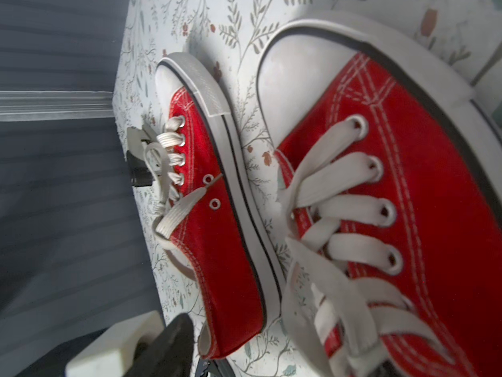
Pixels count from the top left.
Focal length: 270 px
How far left or right should I steer the arm to line up with the red canvas shoe at (425, 167)? Don't use digits. two inches to the right
In the wrist cam, what up/down offset separates the end effector's pointing axis from the red canvas shoe at (425, 167)? Don't use digits. two inches up
